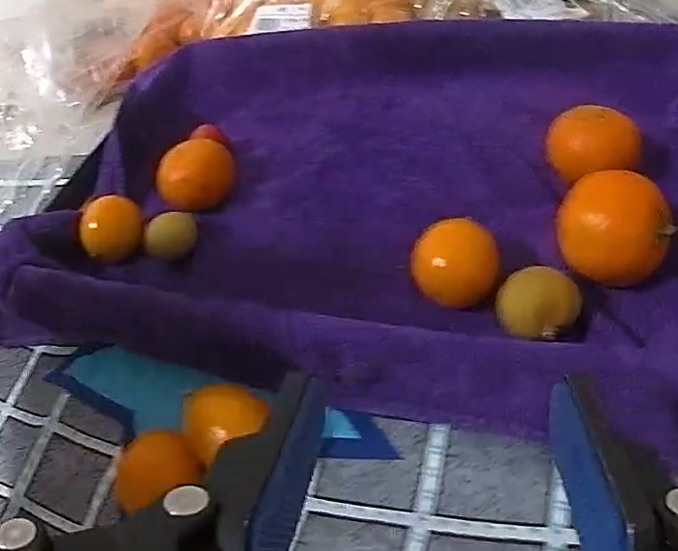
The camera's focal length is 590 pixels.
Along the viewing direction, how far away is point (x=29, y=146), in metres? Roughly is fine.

Somewhere near 0.40 metres.

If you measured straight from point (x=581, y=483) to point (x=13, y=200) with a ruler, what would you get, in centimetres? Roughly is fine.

About 41 centimetres, straight-line.

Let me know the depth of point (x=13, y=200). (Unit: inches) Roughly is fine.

Somewhere near 15 inches.

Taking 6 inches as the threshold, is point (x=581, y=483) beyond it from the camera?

No.

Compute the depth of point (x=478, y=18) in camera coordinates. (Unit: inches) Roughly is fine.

The camera is 13 inches from point (x=478, y=18).

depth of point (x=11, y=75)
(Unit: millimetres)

The depth is 415 millimetres.

